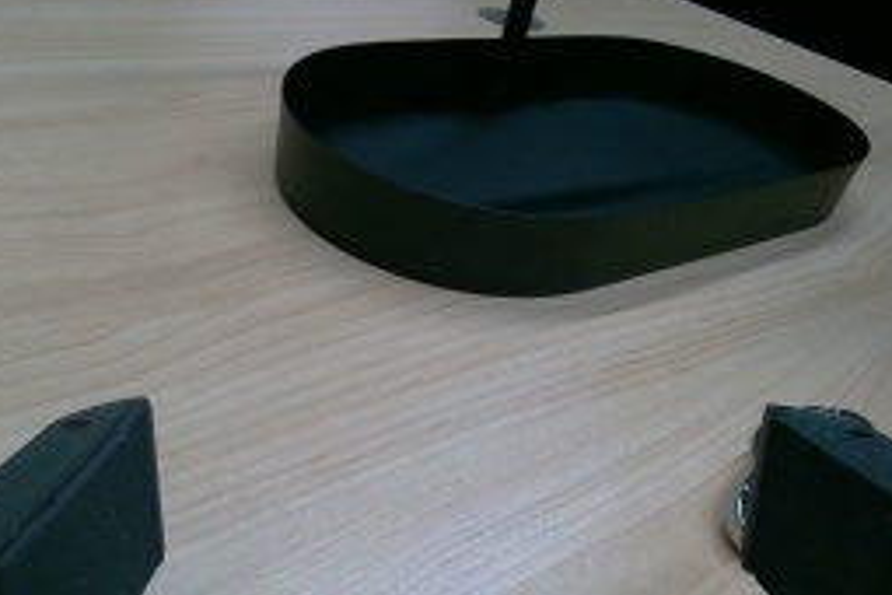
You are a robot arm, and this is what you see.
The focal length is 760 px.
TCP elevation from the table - 6 cm
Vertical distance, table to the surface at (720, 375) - 0 cm
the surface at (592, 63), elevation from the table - 2 cm
